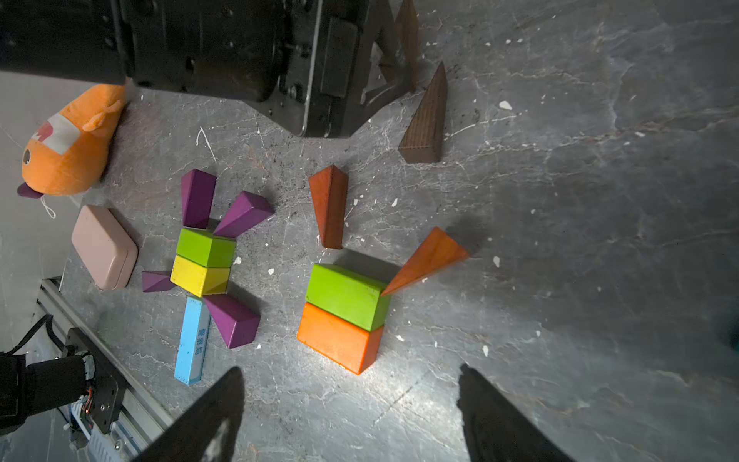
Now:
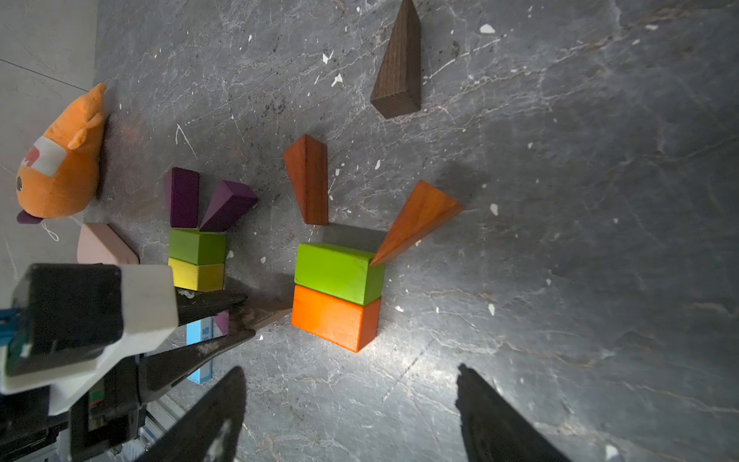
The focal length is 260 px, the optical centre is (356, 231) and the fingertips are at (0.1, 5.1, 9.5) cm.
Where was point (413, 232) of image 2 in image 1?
[425, 272]
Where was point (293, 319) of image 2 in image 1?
[298, 333]
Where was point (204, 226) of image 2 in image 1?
[219, 231]
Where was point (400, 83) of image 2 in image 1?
[428, 139]
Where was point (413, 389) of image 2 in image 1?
[405, 416]
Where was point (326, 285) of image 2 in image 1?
[335, 307]
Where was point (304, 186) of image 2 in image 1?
[326, 211]
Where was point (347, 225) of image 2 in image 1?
[359, 252]
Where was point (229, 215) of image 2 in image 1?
[245, 224]
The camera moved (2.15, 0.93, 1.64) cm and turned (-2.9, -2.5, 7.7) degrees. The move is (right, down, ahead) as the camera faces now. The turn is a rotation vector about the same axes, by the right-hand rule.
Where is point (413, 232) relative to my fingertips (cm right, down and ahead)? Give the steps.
Match in image 1: (425, 272)
Lens distortion: small
With the camera's turn undone = (425, 272) rotated by (2.9, 2.5, -7.7) degrees = (441, 249)
Shift in x = 441 - 413 = 28 px
Pixels from centre = 441 - 356 = 85 px
Depth = (focal length · move right - pixels from centre · move ahead) / shift = (260 · 2.15 - 85 · 1.64) / 28 = (559 - 139.4) / 28 = 419.6 / 28 = 15.0 cm
Right of the camera = (x - centre x) · depth / focal length = (413 - 356) · 15.0 / 260 = 3.3 cm
Down from the camera = (y - centre y) · depth / focal length = (232 - 231) · 15.0 / 260 = 0.1 cm
Offset = (right, down, depth) - fingertips = (3.3, 0.1, 15.0) - (0.1, 5.1, 9.5) = (3.2, -5.0, 5.5) cm
Between the fingers? no
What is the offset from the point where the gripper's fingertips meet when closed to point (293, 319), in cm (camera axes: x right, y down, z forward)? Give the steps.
Match in image 1: (298, 333)
Lens distortion: small
With the camera's turn undone = (298, 333) rotated by (2.9, 2.5, -7.7) degrees = (324, 323)
Shift in x = 324 - 293 = 31 px
Pixels from centre = 324 - 356 = -32 px
Depth = (focal length · move right - pixels from centre · move ahead) / shift = (260 · 2.15 - (-32) · 1.64) / 31 = (559 - (-52.48)) / 31 = 611.48 / 31 = 19.7 cm
Right of the camera ≈ -4.7 cm
Down from the camera ≈ 6.2 cm
Offset = (right, down, depth) - fingertips = (-4.7, 6.2, 19.7) - (0.1, 5.1, 9.5) = (-4.8, 1.1, 10.2) cm
Between the fingers? no
